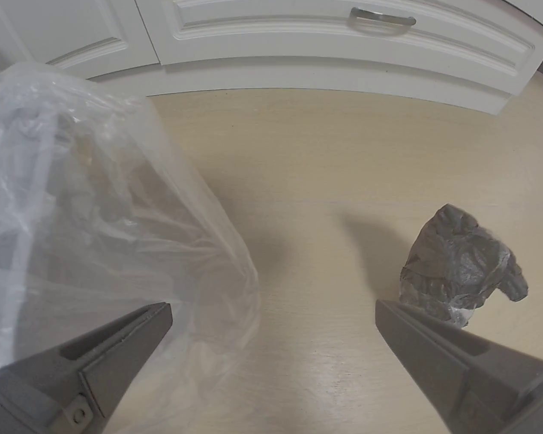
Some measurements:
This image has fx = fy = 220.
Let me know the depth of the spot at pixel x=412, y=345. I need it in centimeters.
Depth: 6.9 cm.
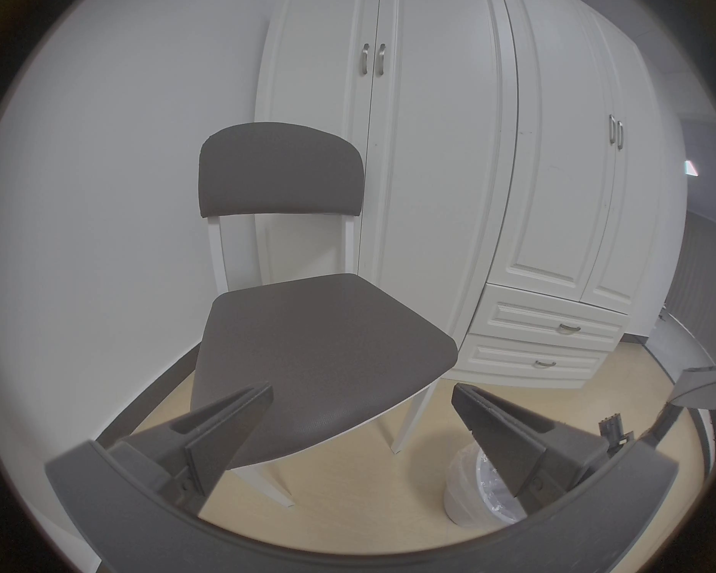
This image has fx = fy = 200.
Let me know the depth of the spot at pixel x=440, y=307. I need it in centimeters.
Depth: 61.3 cm.
